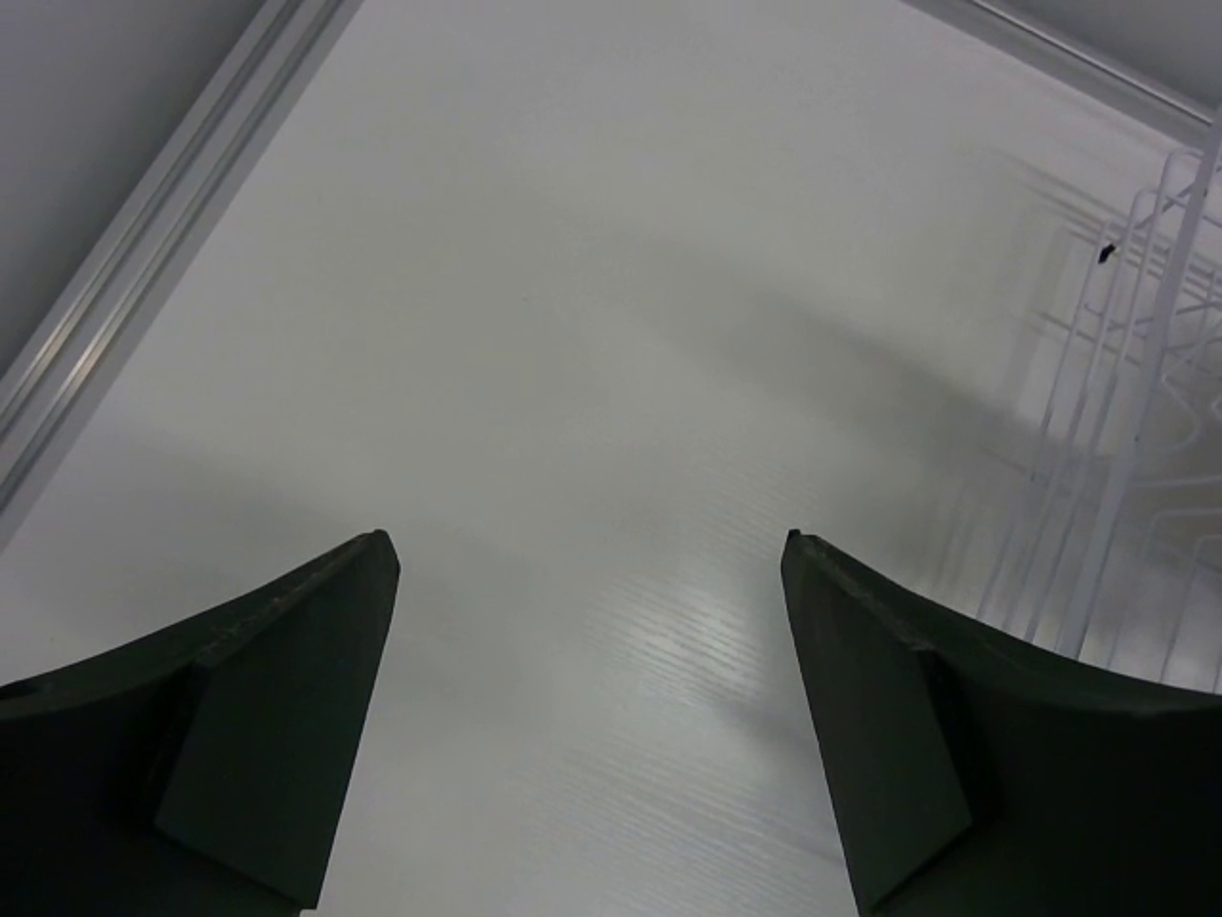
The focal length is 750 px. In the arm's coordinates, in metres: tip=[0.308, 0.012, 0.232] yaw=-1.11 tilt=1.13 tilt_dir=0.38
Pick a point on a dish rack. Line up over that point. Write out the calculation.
Dish rack: at (1089, 539)
Where the gripper would land: (526, 613)
Error right in the image ≈ 0.312 m
Error up in the image ≈ 0.038 m
Image right, in the arm's axes = (cos(yaw), sin(yaw)) = (cos(-1.11), sin(-1.11)) = (0.445, -0.896)
Image up, in the arm's axes = (-sin(yaw), cos(yaw)) = (0.896, 0.445)
Move = error right × image right + error up × image up = 0.312 × (0.445, -0.896) + 0.038 × (0.896, 0.445) = (0.173, -0.263) m
New position = tip + move = (0.308, 0.012) + (0.173, -0.263) = (0.481, -0.251) m
Length of the move = √(0.173² + (-0.263)²) = 0.315 m
Lined up already (within 0.02 m)? 0.315 ≥ 0.02, so no
